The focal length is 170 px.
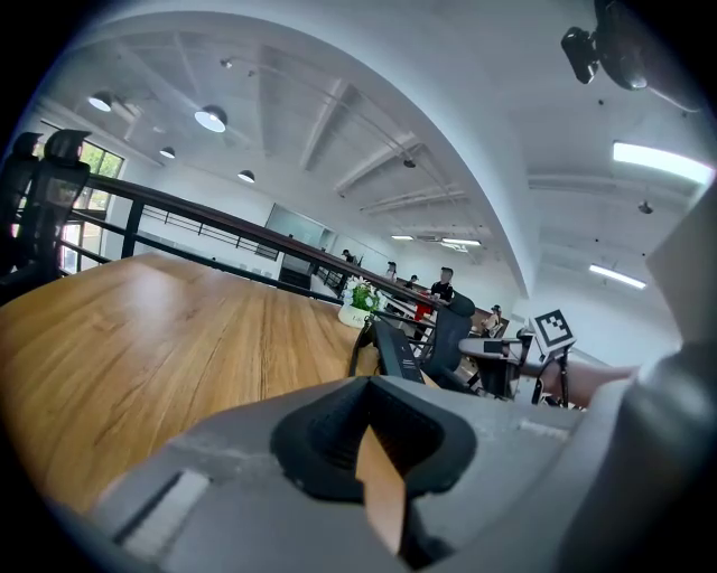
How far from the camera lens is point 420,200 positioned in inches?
146.99

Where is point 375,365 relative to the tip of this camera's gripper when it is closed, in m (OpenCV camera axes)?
(0.036, 0.157, 0.340)

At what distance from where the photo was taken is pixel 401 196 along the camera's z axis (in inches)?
163.87

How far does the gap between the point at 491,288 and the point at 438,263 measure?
169.4 centimetres

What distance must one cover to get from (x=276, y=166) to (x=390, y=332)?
20.481 feet

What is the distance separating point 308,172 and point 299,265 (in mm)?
3147

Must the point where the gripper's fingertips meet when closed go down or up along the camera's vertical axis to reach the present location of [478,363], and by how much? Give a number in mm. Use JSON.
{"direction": "down", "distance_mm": 64}

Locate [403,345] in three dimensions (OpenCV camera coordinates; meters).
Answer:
(0.124, 0.155, 0.459)

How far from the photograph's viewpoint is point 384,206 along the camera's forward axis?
478.5 cm

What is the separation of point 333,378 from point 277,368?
11.4 cm

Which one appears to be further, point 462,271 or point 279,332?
point 462,271

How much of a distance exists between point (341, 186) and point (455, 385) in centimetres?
564.3

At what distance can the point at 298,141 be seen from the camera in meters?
3.410

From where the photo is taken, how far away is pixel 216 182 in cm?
375.7

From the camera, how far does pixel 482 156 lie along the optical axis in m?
1.176

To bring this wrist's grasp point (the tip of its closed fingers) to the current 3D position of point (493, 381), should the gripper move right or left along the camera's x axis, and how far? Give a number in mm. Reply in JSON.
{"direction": "right", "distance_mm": 202}

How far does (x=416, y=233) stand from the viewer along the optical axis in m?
5.084

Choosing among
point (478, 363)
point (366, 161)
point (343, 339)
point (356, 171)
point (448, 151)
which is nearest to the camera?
point (478, 363)

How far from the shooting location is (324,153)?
377.7 cm

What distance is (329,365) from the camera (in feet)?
1.195

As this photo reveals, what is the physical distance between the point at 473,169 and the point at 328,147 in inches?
151.86

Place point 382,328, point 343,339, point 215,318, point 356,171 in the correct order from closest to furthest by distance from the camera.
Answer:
point 215,318
point 382,328
point 343,339
point 356,171

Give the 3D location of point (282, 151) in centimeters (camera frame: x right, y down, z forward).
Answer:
(-228.9, -413.6, 394.3)

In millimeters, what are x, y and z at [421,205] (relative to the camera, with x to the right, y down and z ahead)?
(1632, -2261, 4067)

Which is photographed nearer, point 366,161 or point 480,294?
point 366,161

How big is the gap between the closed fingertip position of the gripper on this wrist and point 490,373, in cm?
23.6

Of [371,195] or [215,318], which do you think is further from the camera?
[371,195]
